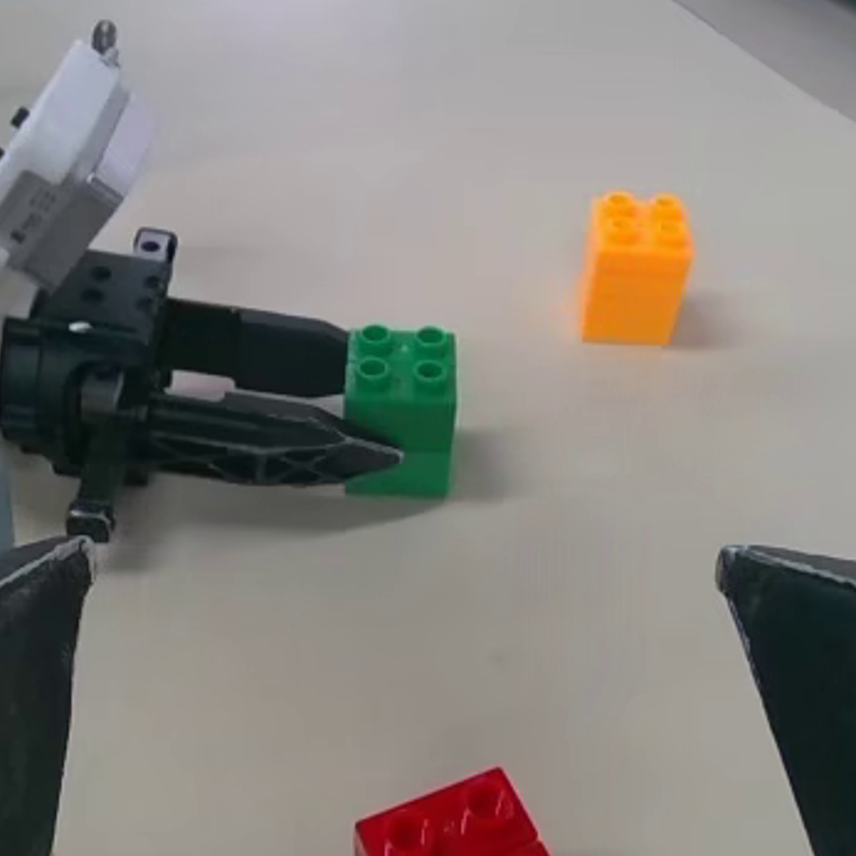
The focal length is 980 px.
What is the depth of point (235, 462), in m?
0.27
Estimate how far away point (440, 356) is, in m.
0.27
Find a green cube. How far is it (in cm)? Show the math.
Position in the image: (398, 371)
Edge pixels: (400, 331), (400, 494)
Size in the image = 494 - 331 = 163 px
Real size ~ 4.7 cm
Distance = focal length * real size / size in the image = 980 * 4.7 / 163 = 28.3 cm
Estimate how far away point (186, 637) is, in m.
0.25
